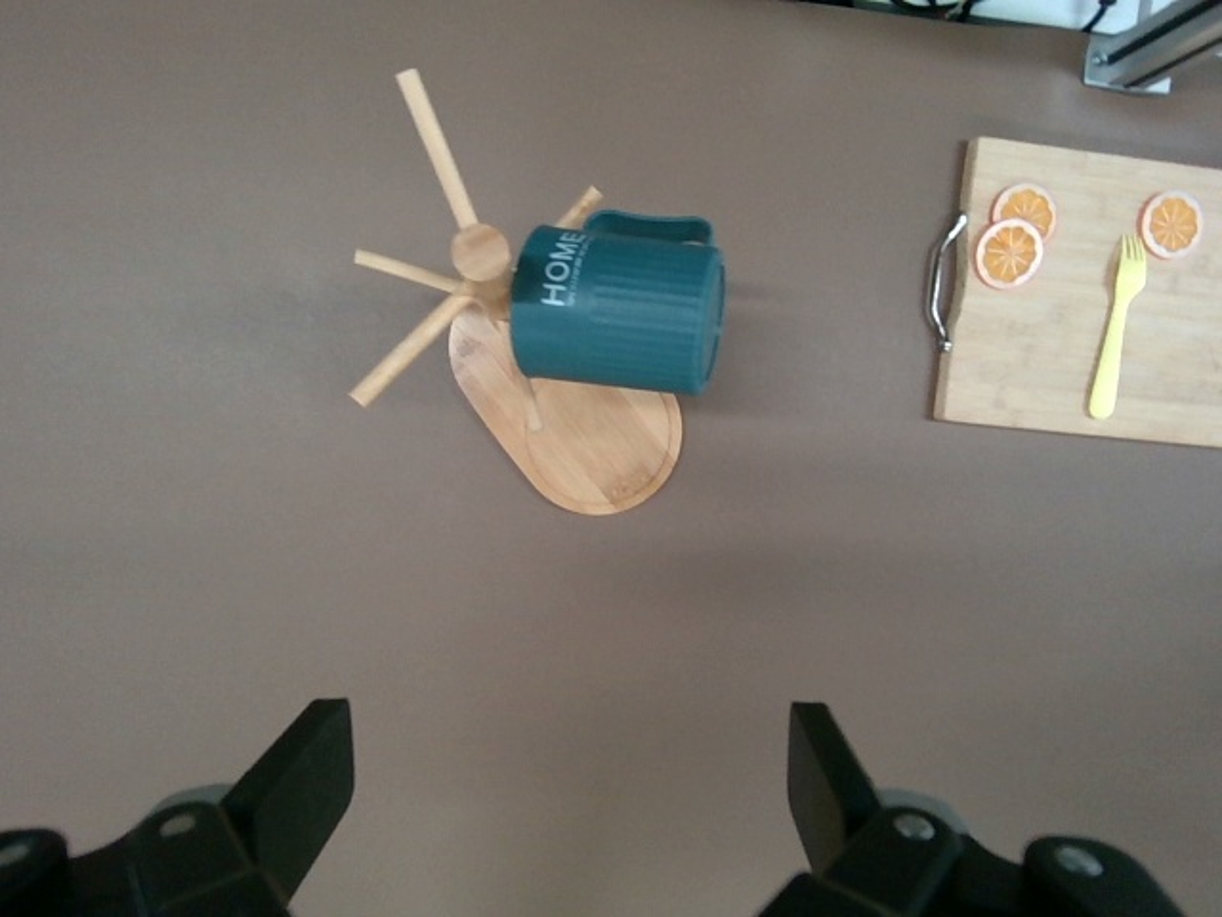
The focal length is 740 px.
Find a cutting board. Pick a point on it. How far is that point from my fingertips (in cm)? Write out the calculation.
Where the fingertips would meet: at (570, 746), depth: about 16.4 cm
Cutting board: at (1020, 362), depth: about 63.6 cm
Ahead = object depth - fingertip depth = 63.6 - 16.4 = 47.2 cm
Right of the fingertips: about 35.9 cm
Down from the fingertips: about -15.3 cm
Distance = sqrt(ahead^2 + right^2 + down^2) = sqrt(47.2^2 + 35.9^2 + (-15.3)^2) = 61.2 cm
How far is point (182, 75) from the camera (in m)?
0.56
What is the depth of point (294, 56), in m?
0.56
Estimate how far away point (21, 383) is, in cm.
56.5
